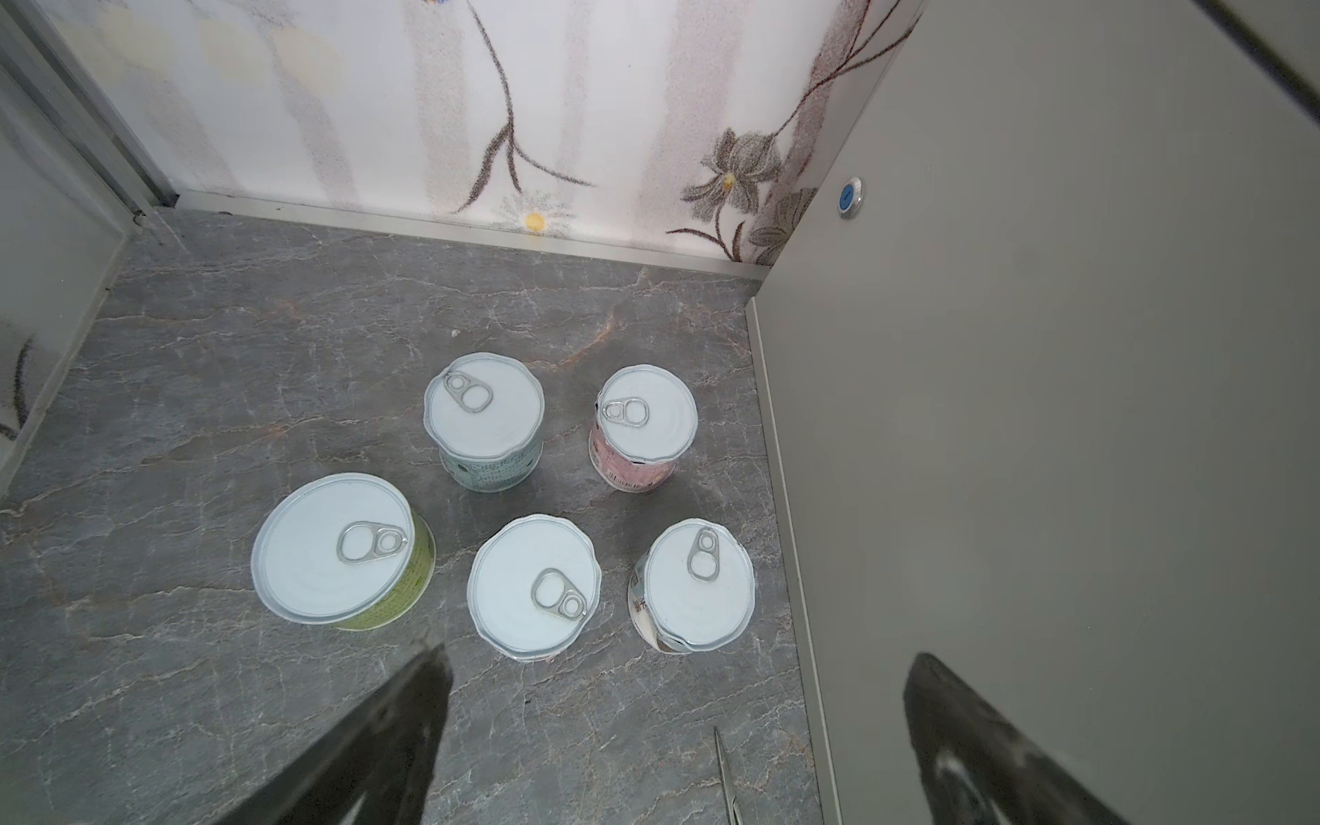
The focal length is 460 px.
Check whether the width of the pink can at pixel (643,431) is under 1.5 inches. (Y/N) -> N.
